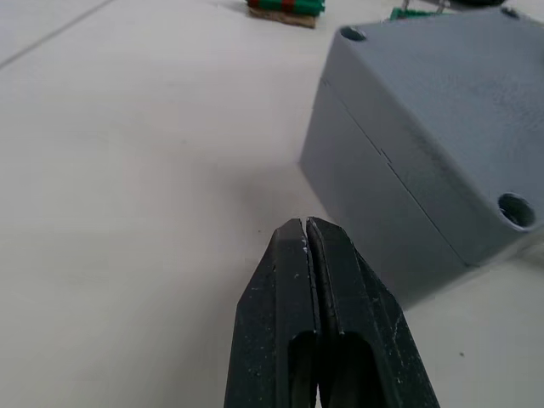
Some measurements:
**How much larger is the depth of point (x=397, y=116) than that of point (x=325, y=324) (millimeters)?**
27 mm

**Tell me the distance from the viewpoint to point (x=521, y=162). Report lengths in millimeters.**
80 mm

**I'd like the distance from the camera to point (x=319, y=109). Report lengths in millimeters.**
121 mm

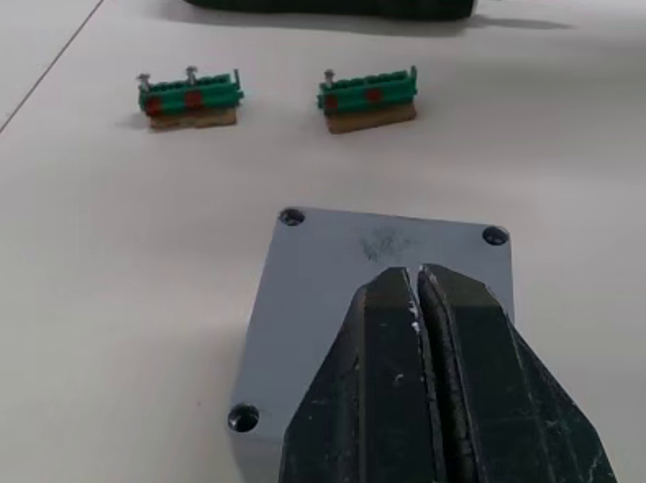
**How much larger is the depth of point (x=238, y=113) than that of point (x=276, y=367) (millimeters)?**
155 mm

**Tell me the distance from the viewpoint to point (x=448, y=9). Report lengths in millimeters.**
356 mm

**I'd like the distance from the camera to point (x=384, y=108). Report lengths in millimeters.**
316 mm

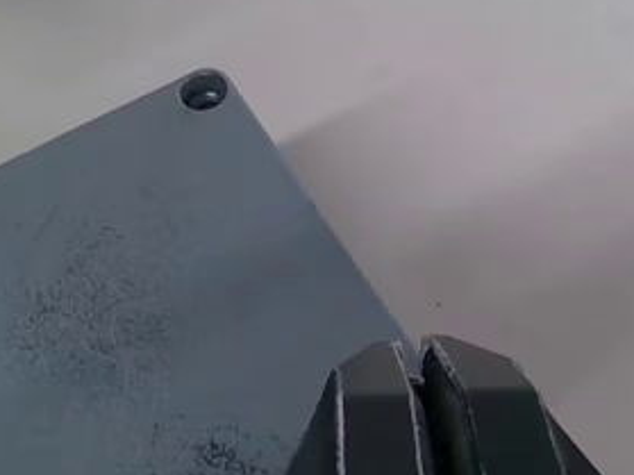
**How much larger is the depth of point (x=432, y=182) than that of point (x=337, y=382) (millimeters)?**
102 mm

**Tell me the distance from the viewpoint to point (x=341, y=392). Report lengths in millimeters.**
89 mm

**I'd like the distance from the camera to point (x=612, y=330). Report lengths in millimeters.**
171 mm

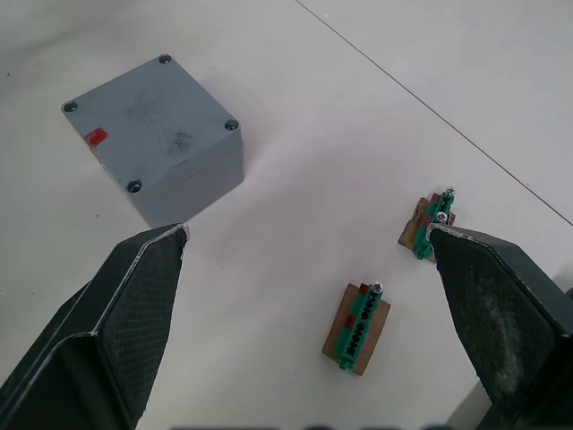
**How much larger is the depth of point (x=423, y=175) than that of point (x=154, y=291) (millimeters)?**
169 mm

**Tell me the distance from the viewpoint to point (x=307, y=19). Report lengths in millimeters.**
327 mm

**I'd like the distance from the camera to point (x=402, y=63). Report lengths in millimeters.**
303 mm

